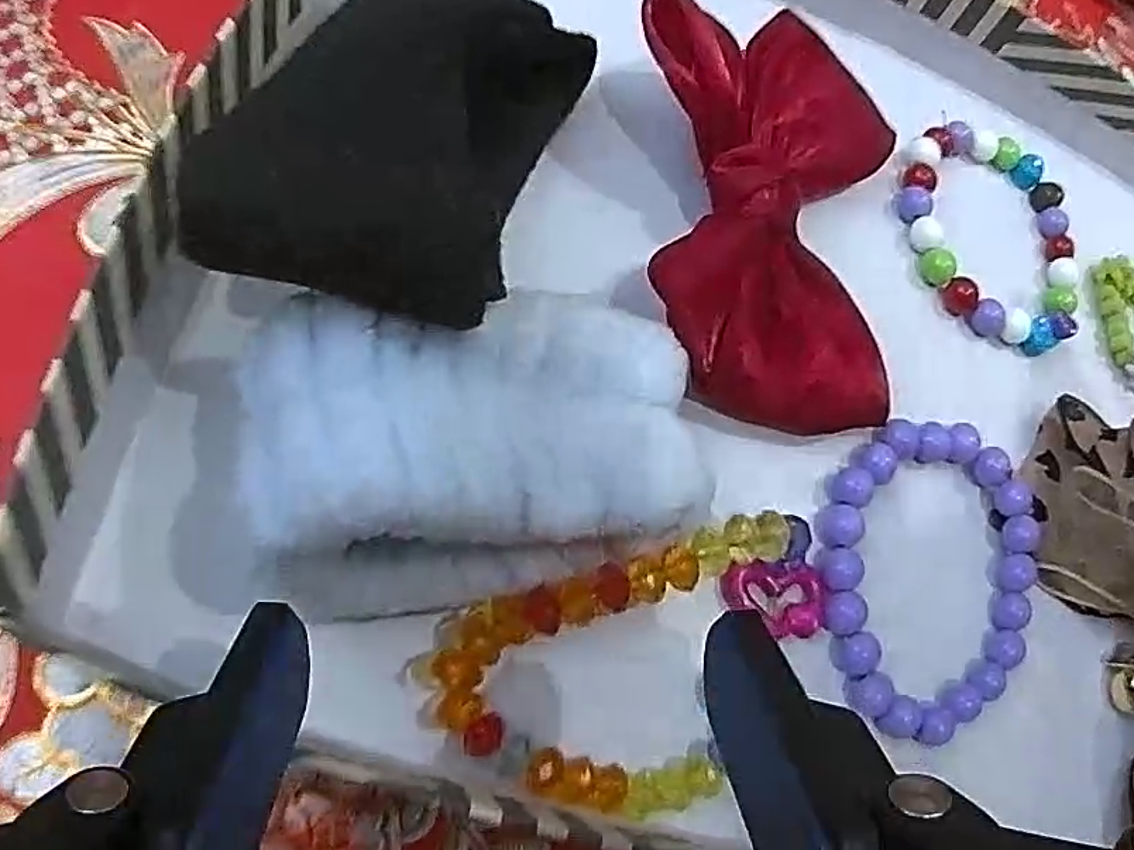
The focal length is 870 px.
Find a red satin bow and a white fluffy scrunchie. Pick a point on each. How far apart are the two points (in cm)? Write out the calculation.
Red satin bow: pixel (776, 336), depth ≈ 17.0 cm
White fluffy scrunchie: pixel (415, 470), depth ≈ 12.5 cm
Offset across the image ≈ 7.2 cm
Depth offset = 17.0 − 12.5 = 4.5 cm
Distance = √(offset across the image² + depth offset²) = √(7.2² + 4.5²) = 8.5 cm
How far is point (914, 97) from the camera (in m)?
0.223
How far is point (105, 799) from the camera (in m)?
0.075
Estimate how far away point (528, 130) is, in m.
0.176
